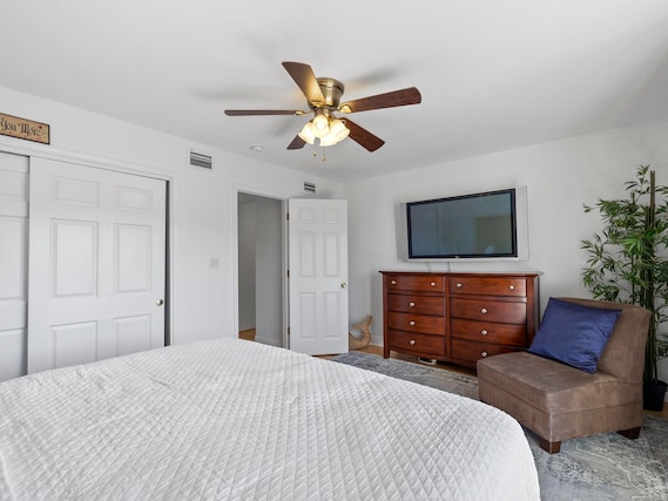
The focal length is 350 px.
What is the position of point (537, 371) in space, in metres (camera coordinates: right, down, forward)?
(1.34, 0.80, 2.34)

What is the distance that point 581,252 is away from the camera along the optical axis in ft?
10.8

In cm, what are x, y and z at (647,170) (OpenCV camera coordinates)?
(258, -66, 294)

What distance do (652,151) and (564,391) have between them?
7.46 feet

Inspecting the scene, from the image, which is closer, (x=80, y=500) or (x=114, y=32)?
(x=80, y=500)

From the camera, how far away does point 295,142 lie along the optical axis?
100 inches

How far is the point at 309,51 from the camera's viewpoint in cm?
189

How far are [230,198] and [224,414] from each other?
2758 millimetres

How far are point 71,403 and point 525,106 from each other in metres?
3.18

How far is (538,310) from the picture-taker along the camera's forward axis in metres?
3.48

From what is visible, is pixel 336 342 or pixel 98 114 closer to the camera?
pixel 98 114

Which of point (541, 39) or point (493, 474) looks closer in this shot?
point (493, 474)

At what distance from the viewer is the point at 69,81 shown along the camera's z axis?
2.18m

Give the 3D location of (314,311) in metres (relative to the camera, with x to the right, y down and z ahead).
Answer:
(-0.25, 0.74, 4.25)

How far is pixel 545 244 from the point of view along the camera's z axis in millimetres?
3492

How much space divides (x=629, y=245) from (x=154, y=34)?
3429 mm

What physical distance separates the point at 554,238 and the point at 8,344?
177 inches

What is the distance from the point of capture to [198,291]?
3.30 meters

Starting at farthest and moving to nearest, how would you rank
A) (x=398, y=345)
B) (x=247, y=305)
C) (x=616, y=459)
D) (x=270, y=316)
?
(x=247, y=305) > (x=270, y=316) > (x=398, y=345) > (x=616, y=459)

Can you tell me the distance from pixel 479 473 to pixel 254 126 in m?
2.80

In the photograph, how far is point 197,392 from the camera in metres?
1.36

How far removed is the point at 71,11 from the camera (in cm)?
158

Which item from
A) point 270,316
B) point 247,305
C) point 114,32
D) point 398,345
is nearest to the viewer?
point 114,32
